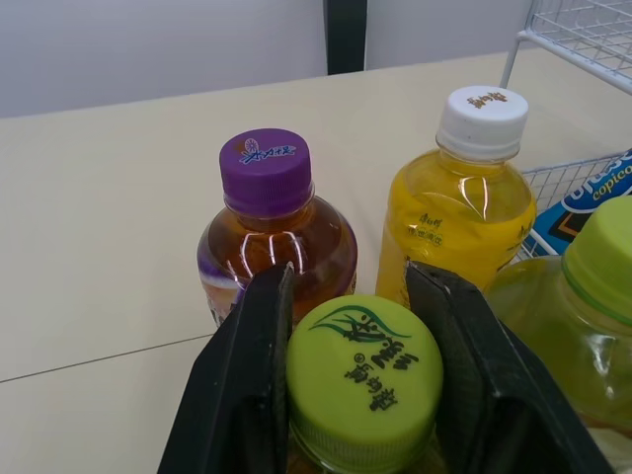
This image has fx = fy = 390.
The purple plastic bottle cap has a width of 1 in.
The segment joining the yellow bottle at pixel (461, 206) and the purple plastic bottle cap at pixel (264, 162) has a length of 3 in.
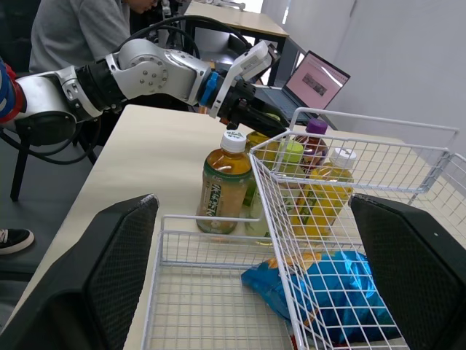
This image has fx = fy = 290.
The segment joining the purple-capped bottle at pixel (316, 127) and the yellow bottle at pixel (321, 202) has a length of 4 in.
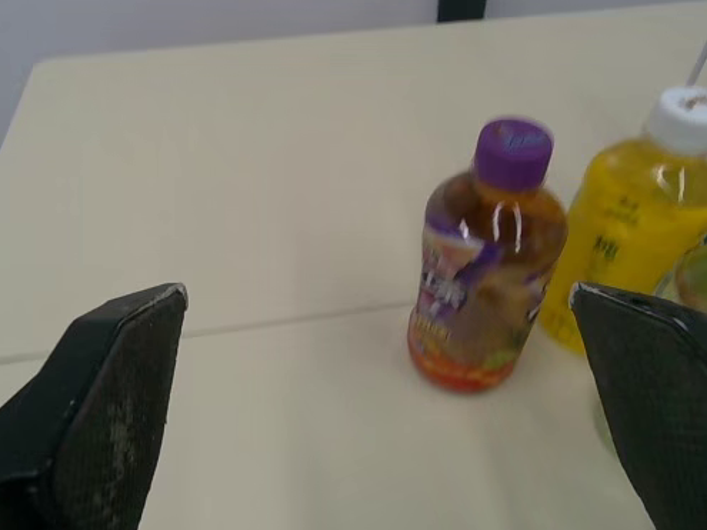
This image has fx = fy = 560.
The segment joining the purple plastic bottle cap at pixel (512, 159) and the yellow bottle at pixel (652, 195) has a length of 3 in.
